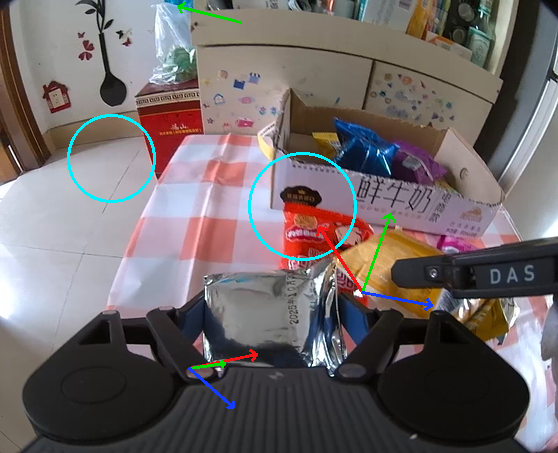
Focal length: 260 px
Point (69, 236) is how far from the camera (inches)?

23.0

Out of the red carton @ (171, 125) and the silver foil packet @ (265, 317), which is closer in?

silver foil packet

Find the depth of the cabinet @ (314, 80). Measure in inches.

13.5

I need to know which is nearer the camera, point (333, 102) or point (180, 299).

point (180, 299)

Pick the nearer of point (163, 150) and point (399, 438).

point (399, 438)

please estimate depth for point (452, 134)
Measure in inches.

13.2

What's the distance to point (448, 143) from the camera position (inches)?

13.6

